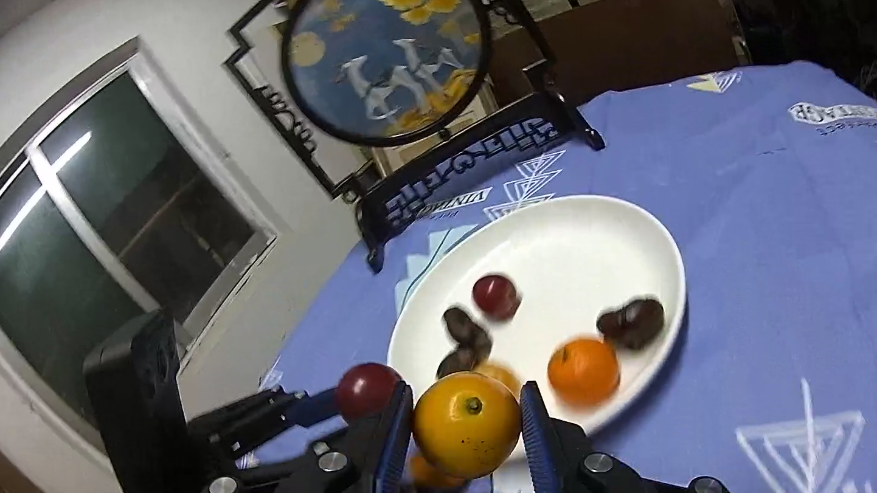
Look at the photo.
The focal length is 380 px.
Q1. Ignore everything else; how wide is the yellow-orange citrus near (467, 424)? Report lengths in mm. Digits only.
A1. 35

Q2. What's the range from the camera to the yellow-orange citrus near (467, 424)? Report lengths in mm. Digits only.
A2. 104

